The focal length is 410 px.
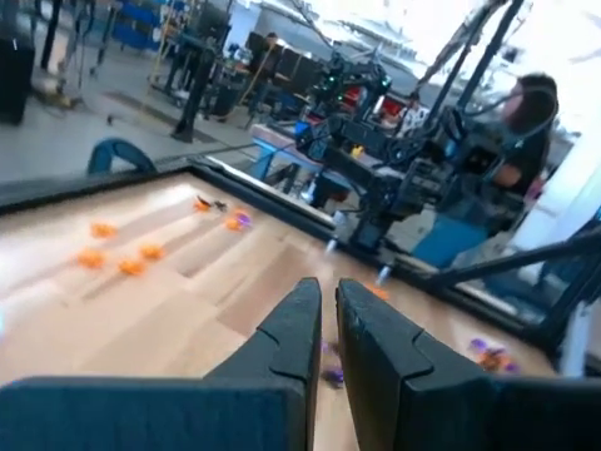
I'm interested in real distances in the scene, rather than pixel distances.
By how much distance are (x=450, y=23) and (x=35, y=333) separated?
4.81m

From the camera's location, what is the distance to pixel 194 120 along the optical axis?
494.8 cm

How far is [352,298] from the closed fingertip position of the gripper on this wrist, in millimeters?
19

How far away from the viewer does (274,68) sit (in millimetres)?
4826

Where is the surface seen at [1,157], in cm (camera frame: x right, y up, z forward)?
(-181.7, 41.6, 242.6)

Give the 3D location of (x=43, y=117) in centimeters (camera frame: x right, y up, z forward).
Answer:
(-216.0, 91.0, 335.9)

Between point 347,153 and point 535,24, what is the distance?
421.9 cm

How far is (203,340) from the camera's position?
37.1cm

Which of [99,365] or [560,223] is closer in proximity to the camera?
[99,365]

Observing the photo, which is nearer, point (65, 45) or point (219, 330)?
point (219, 330)

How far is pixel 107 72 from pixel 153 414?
604.3 cm

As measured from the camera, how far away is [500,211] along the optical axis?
1.963 ft

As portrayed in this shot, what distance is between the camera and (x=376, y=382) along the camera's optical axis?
2.84 inches

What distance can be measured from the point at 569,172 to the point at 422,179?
4083mm

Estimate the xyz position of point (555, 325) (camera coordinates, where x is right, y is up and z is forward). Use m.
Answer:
(0.445, -0.174, 0.706)

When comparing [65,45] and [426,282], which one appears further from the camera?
[65,45]

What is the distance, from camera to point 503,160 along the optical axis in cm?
58.6

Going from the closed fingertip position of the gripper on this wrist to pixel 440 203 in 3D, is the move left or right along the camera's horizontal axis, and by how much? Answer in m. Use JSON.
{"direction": "right", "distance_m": 0.197}

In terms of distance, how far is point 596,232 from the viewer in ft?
2.17

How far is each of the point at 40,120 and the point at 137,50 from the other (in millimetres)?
2299

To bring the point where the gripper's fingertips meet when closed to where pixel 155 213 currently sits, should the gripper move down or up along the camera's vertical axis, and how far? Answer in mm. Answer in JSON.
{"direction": "up", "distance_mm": 37}

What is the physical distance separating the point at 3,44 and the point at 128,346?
3.34 m

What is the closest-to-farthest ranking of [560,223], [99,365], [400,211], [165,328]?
[99,365]
[165,328]
[400,211]
[560,223]

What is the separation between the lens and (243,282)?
1.640 ft

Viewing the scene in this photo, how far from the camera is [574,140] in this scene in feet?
12.88

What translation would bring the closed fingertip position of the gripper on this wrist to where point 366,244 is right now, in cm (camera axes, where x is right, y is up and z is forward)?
(11.4, -1.6, 64.8)

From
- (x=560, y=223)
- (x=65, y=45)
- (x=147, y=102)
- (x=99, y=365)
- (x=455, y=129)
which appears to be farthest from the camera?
(x=147, y=102)
